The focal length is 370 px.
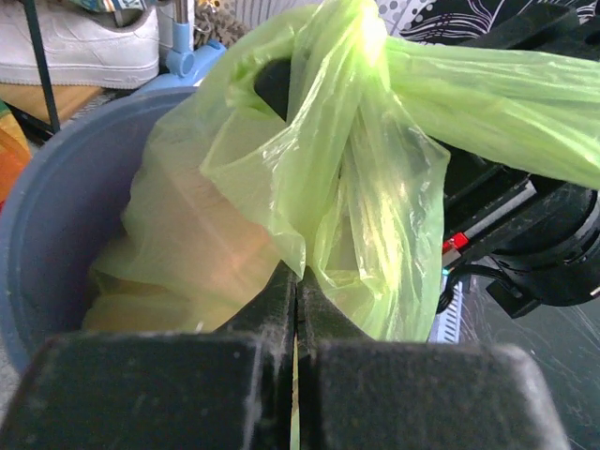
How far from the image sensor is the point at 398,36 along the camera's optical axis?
2.330 ft

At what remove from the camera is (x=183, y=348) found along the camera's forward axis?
3.4cm

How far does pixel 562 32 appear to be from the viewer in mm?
157

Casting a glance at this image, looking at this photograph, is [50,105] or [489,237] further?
[50,105]

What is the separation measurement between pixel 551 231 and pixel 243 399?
0.658 ft

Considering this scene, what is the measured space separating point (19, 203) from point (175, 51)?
1.495ft

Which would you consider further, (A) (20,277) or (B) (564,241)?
(B) (564,241)

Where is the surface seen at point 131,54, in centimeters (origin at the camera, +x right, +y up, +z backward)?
(-23.4, 24.5, -50.1)

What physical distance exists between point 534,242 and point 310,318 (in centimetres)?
15.8

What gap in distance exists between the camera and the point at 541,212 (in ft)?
0.516

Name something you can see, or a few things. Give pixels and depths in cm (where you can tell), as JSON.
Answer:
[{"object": "trash bag", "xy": [319, 179]}, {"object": "white shoe", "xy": [89, 48], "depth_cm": 47.4}]

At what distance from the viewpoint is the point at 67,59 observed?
47.1 cm

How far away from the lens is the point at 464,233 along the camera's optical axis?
161mm

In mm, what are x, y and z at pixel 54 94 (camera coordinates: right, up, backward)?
(-328, 183, -481)

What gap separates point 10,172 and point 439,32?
2.364 ft

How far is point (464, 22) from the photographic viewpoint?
0.654 m

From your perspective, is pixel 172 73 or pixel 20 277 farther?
pixel 172 73

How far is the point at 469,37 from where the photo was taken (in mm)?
669
